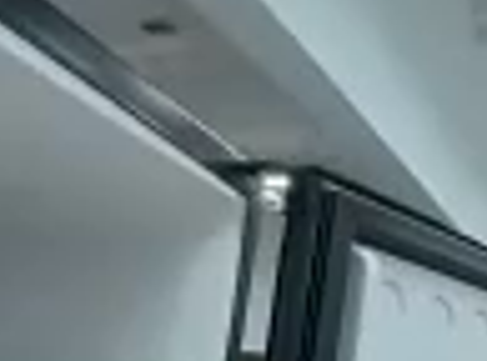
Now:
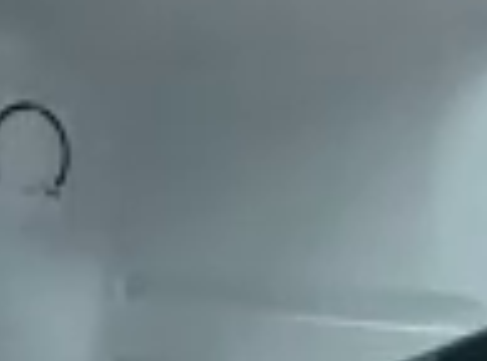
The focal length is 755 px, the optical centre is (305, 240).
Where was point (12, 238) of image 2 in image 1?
out of view
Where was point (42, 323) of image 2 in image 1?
out of view
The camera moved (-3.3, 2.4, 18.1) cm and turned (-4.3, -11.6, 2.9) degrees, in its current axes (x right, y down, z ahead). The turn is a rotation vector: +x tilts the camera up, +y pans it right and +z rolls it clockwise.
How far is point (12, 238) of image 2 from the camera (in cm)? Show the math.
Match in image 1: out of view, so can't triangulate
Depth by eye ~ 32.8 cm
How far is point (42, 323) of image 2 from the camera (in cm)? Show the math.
Match in image 1: out of view, so can't triangulate
Depth by eye ~ 34.1 cm
